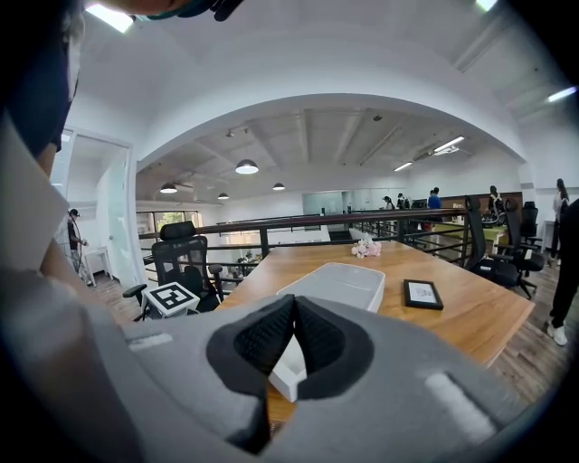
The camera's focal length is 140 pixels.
The z-distance from the camera to the box at <340, 282> is 0.36m.
The distance from the camera to the surface at <200, 224> is 5.22m.
Taking the surface at <398, 245> as the reference, the surface at <251, 138> is farther away by 2.14m.
